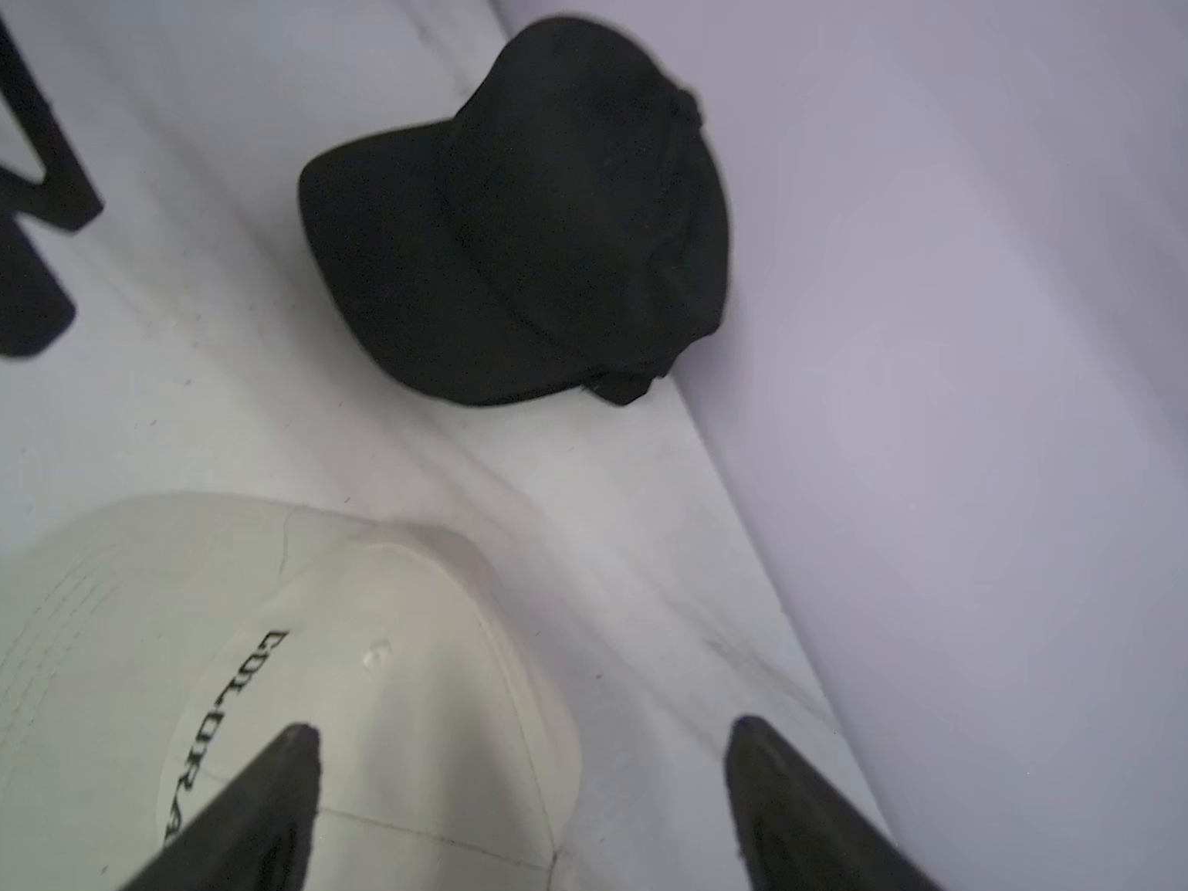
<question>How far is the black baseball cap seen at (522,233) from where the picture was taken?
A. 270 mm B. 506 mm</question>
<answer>A</answer>
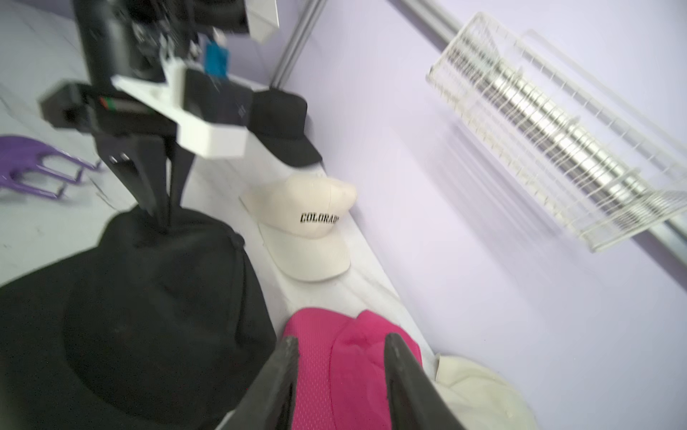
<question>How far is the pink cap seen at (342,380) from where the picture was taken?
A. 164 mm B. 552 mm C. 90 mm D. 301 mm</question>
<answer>D</answer>
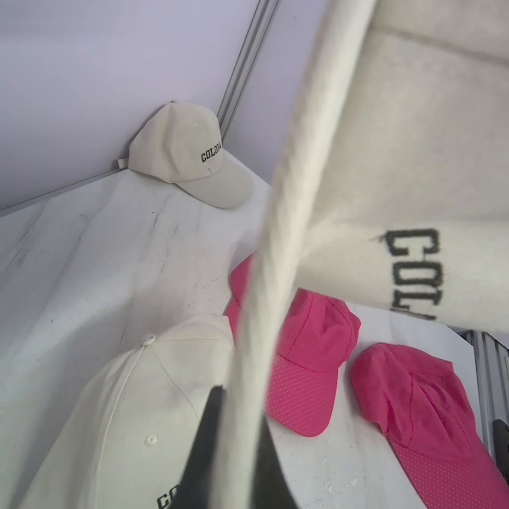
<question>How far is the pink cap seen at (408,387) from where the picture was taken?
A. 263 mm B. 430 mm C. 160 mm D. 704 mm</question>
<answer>B</answer>
